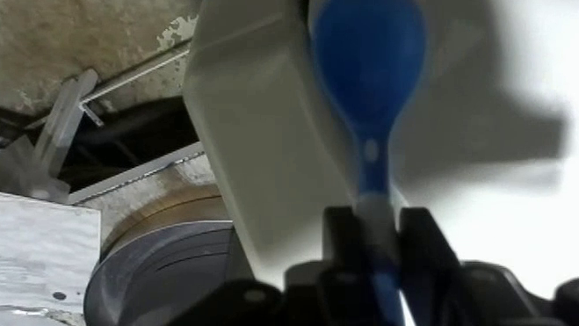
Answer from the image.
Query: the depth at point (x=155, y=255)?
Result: roughly 1015 mm
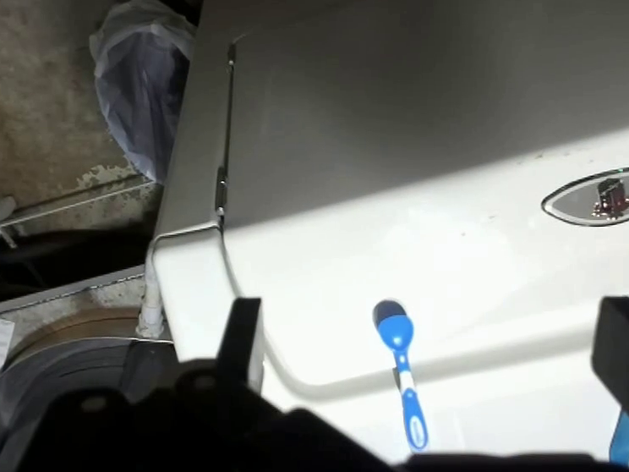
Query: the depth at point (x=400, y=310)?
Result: roughly 464 mm
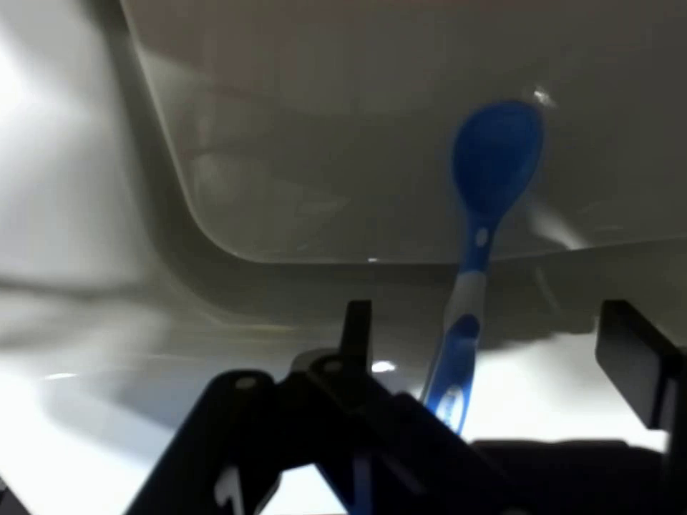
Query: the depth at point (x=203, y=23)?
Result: roughly 151 mm
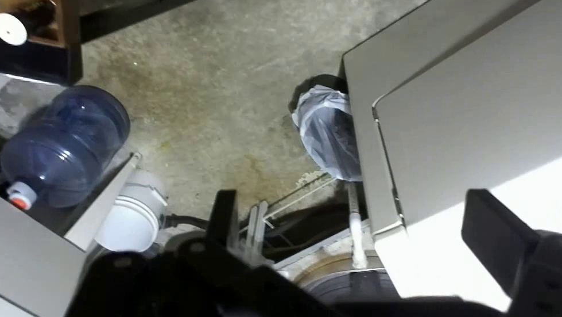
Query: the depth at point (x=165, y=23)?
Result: roughly 1324 mm
